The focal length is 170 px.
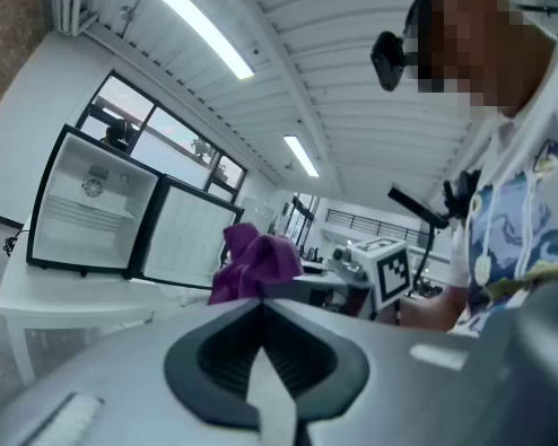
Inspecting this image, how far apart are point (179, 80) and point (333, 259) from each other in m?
3.19

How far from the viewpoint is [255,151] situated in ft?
12.34

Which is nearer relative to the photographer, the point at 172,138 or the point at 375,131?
the point at 375,131

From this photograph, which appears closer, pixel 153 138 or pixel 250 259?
pixel 250 259

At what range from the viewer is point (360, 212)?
4103mm

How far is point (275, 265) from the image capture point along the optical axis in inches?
6.25

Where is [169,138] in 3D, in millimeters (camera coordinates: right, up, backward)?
(-1891, 1503, -2449)

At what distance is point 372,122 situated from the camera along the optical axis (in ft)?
6.11

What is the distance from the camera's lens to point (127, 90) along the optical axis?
156.0 cm

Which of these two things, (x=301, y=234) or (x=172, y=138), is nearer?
(x=172, y=138)

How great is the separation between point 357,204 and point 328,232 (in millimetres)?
995

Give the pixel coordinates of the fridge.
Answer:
(92, 212)

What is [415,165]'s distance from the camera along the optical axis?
226.3cm

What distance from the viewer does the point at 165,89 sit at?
1.88 metres

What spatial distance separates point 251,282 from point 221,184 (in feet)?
12.90

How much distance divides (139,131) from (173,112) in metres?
0.69

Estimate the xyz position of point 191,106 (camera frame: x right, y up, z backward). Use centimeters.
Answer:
(-142.8, 196.8, -229.1)

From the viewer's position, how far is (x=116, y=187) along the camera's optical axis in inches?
20.91
